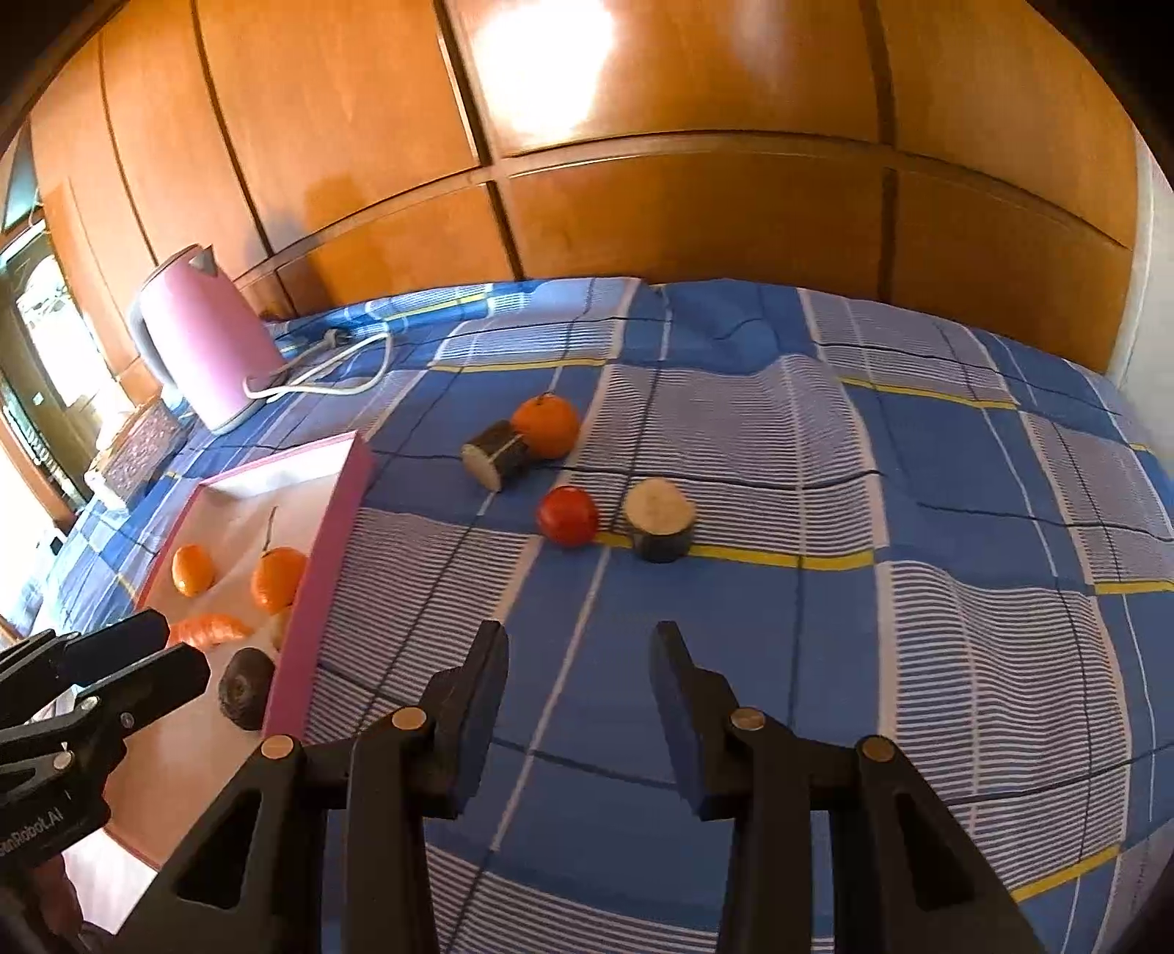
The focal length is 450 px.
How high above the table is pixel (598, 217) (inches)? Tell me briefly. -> Measured up from the table, pixel (598, 217) is at 3.4 inches.
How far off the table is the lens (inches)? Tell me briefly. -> The camera is 6.8 inches above the table.
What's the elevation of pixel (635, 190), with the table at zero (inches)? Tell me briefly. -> Relative to the table, the height of pixel (635, 190) is 4.5 inches.
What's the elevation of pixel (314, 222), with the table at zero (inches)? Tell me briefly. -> Pixel (314, 222) is 7.1 inches above the table.
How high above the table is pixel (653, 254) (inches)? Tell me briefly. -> Pixel (653, 254) is 1.7 inches above the table.
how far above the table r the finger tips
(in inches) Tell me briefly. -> The fingertips are 2.1 inches off the table.
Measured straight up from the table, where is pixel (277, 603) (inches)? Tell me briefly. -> Relative to the table, the height of pixel (277, 603) is 1.0 inches.
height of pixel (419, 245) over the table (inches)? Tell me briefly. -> Pixel (419, 245) is 3.8 inches above the table.
